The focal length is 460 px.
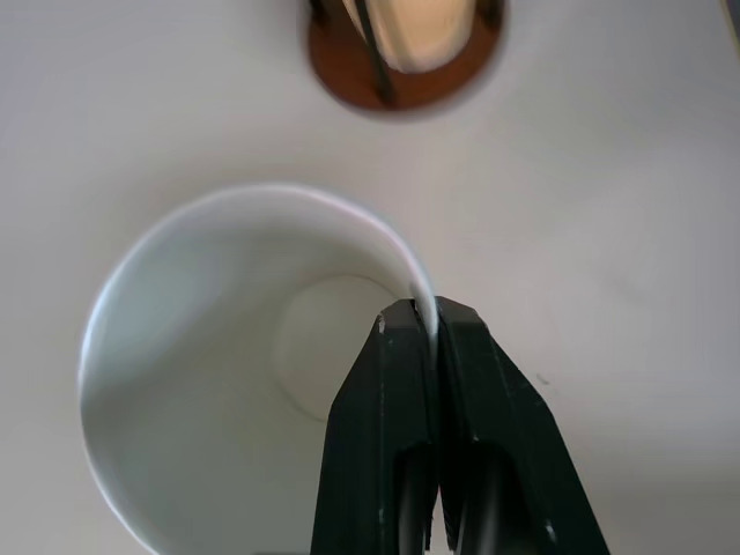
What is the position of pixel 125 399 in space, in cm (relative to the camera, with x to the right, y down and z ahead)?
(-5.0, 2.4, 9.1)

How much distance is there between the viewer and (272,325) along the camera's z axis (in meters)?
0.147

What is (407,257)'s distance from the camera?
0.283ft

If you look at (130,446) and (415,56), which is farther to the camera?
(415,56)

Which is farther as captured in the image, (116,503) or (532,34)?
(532,34)

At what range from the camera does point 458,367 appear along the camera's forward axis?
6.8 centimetres

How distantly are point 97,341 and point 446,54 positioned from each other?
0.201 meters

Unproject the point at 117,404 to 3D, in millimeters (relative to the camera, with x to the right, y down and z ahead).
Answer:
(-50, 25, 90)

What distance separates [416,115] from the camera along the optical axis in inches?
9.11

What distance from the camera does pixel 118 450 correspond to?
0.086 meters

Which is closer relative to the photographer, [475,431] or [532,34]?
[475,431]

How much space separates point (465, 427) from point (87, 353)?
0.235 feet

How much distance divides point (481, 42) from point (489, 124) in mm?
42

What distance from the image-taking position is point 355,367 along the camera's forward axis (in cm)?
7.0

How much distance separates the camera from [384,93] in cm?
23.1

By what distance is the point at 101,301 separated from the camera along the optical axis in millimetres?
86

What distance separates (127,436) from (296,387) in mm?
69
